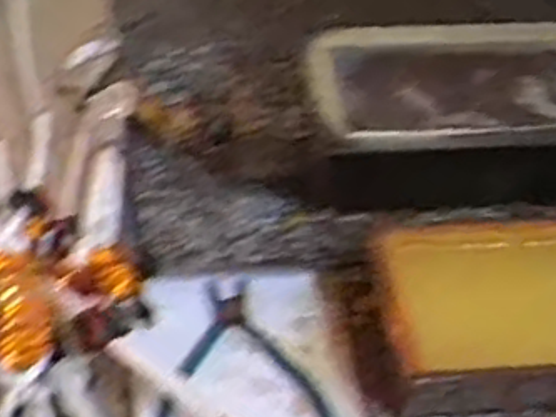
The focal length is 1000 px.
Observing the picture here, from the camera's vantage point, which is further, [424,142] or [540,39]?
[540,39]

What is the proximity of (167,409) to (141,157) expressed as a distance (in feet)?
0.87

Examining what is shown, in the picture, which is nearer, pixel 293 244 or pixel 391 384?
pixel 391 384

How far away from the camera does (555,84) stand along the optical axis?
2.782 feet

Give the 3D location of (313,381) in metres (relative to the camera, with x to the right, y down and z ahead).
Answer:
(0.025, 0.126, 0.721)

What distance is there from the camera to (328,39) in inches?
33.89

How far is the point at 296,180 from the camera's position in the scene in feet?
2.67

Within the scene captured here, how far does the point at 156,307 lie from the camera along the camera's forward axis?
71.3 cm

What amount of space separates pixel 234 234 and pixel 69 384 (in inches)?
7.88

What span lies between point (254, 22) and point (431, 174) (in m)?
0.30

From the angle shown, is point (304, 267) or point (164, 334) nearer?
point (164, 334)

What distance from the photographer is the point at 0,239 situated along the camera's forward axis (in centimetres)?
65.9

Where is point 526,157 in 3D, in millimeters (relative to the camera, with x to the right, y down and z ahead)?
(196, -40, 799)

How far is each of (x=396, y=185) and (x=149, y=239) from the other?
0.673ft

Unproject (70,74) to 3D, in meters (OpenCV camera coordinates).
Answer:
(-0.182, -0.118, 0.872)

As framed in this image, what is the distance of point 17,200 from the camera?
68.2 centimetres

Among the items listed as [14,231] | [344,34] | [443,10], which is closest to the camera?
[14,231]

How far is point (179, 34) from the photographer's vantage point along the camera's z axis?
1061mm

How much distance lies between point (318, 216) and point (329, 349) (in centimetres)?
12.8

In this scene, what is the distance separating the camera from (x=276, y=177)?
81.9 cm

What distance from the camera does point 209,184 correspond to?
33.02 inches

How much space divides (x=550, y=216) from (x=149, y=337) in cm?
33.8

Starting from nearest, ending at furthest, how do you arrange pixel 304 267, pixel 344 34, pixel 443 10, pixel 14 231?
pixel 14 231
pixel 304 267
pixel 344 34
pixel 443 10
